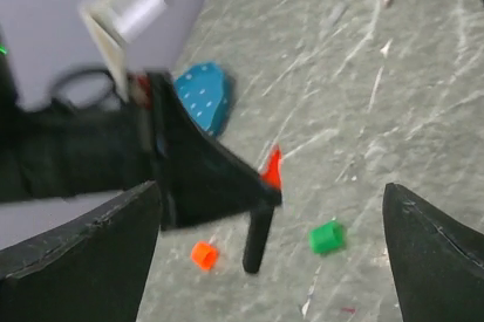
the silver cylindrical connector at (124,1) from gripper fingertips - 6.7in
